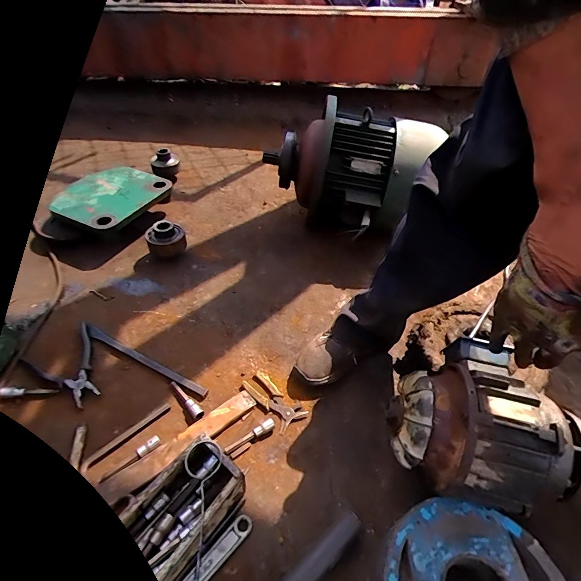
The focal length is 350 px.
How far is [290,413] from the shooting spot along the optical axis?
67.9 cm

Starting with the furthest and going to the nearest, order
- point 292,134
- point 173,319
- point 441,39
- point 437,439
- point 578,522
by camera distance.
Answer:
1. point 441,39
2. point 292,134
3. point 173,319
4. point 578,522
5. point 437,439

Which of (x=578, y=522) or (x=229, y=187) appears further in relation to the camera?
(x=229, y=187)

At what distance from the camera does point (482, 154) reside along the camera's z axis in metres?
0.482

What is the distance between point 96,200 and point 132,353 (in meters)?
0.536

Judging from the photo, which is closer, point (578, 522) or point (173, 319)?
point (578, 522)

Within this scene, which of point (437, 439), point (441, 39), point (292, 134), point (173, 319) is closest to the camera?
point (437, 439)

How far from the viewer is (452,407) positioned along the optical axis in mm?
510

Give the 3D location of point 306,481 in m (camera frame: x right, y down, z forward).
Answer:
(0.027, 0.330, 0.603)

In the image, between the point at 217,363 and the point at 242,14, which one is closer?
the point at 217,363

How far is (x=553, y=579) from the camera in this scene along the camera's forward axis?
1.523ft

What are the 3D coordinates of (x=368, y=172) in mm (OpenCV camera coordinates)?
(199, -300, 886)

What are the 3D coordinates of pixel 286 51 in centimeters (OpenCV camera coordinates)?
(-1.6, -89.8, 131.1)

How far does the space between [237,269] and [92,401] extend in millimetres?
467

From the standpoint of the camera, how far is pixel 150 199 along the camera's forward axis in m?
1.055

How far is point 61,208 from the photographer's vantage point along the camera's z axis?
1.011 m

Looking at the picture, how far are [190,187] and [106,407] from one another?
2.635 ft

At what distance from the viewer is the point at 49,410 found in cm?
66.3

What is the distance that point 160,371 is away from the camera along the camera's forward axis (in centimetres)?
73.0

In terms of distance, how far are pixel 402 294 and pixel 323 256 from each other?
0.364m

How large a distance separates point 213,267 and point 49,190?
83.9 centimetres

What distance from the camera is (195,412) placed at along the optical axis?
666 millimetres

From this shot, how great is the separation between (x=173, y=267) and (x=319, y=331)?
435 mm
